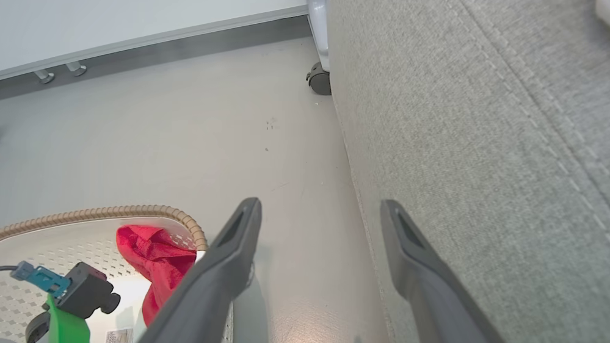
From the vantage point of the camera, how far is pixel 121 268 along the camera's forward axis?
1.301ft

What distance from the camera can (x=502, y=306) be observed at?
10.6 cm

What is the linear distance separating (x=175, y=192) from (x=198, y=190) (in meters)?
0.040

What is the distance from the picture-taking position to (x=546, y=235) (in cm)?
9.5

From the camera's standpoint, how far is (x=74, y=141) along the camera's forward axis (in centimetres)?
60.9

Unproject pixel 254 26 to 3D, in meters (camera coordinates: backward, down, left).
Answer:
(-0.754, -0.360, 0.124)

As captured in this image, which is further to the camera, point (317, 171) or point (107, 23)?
point (107, 23)

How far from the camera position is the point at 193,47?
738 millimetres

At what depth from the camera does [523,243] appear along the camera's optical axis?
10.0 centimetres

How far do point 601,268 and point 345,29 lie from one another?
0.244m

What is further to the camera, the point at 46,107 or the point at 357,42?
the point at 46,107

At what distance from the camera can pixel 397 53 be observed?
17.6 centimetres

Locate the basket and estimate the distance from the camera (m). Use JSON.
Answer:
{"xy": [83, 213], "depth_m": 0.318}

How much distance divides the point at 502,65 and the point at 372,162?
0.359 ft

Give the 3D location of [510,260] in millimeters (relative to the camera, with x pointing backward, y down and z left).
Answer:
(-104, 32, -74)

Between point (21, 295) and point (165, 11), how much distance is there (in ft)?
1.788

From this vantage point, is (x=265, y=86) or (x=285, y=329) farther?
(x=265, y=86)

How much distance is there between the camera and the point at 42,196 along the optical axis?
1.770 feet

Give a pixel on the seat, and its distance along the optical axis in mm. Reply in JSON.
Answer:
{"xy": [529, 178], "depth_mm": 102}
